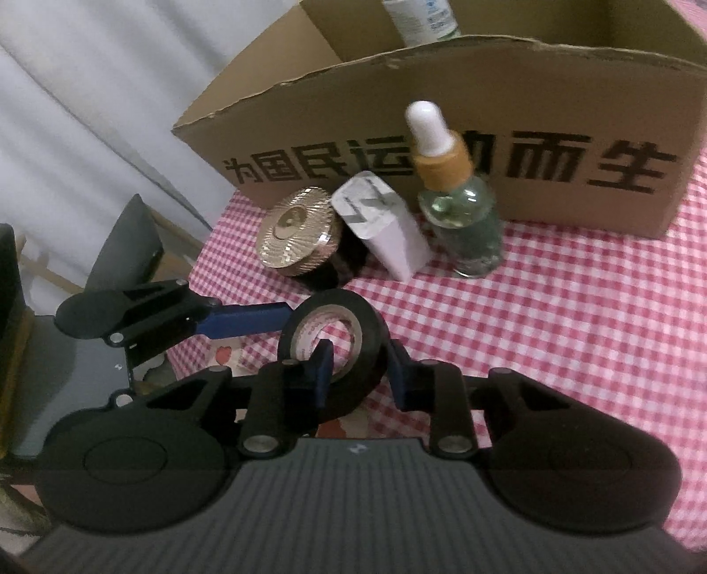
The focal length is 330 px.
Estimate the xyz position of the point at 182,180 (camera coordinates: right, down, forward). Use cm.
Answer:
(-62.9, -35.3, 102.4)

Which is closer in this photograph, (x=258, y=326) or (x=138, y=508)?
(x=138, y=508)

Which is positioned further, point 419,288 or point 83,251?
point 83,251

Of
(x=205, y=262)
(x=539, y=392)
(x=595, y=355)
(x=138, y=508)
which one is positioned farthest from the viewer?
(x=205, y=262)

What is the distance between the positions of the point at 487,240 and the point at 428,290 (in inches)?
1.91

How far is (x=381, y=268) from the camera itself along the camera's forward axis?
205 millimetres

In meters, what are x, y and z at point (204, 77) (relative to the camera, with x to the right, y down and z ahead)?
(-0.572, -0.743, 0.960)

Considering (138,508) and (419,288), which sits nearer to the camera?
(138,508)

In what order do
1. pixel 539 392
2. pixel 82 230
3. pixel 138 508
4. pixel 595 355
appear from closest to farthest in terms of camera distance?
pixel 138 508 → pixel 539 392 → pixel 595 355 → pixel 82 230

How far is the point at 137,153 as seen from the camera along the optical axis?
85.6 cm

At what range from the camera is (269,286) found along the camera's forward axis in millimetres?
248

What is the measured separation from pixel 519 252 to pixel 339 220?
102mm

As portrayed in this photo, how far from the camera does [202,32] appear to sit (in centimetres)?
86.9

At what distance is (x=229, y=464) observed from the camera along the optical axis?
5.1 cm

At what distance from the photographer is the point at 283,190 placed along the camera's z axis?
0.807 ft

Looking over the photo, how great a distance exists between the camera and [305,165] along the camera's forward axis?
20.0 cm

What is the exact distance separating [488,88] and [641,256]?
12.3 centimetres

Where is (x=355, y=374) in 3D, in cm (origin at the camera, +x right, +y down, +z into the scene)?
(-0.2, 3.9, 13.3)

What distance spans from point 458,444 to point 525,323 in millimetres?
110

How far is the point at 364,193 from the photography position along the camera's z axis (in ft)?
0.551

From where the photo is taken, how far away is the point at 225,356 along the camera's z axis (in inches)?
9.11

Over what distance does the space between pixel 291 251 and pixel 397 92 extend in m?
0.100

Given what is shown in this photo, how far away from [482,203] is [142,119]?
1.154 metres
